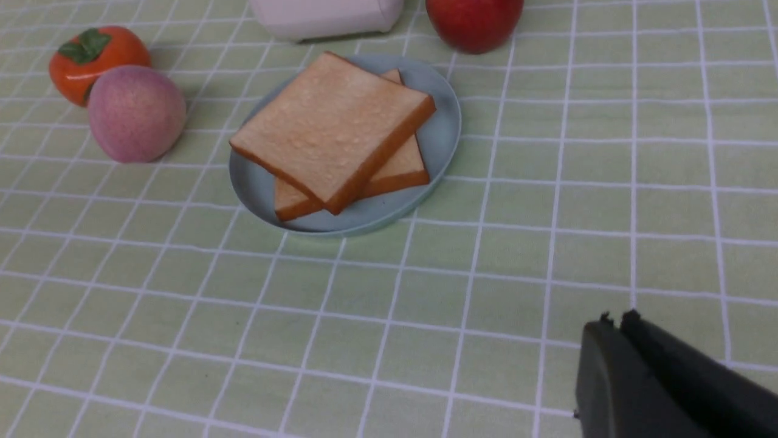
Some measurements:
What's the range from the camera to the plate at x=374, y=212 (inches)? Approx. 15.7 inches
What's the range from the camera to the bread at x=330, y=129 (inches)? Approx. 16.2 inches
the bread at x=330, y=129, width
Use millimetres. Approx. 111 millimetres
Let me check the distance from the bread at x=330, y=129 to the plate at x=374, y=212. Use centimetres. Approx. 7.1 centimetres
